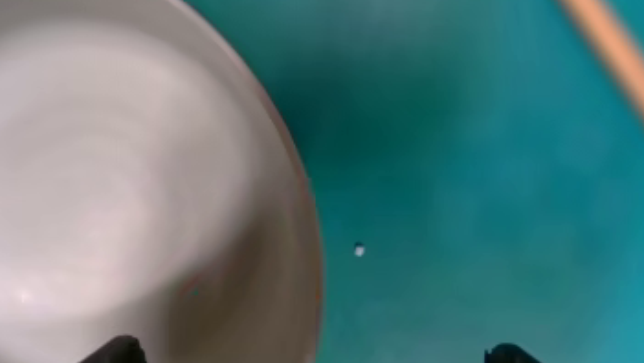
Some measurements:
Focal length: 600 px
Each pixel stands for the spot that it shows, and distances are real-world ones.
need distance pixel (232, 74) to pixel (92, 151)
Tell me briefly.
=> roughly 1.6 inches
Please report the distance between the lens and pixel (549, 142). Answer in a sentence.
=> Its depth is about 5.7 inches.
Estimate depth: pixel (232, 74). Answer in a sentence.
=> The depth is 5.6 inches.
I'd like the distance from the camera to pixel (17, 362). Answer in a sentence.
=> The depth is 6.0 inches.
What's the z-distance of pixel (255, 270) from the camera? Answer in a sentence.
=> The camera is 6.0 inches from pixel (255, 270).
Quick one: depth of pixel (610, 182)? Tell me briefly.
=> Approximately 5.8 inches.
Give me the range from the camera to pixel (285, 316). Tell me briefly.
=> 5.7 inches from the camera.
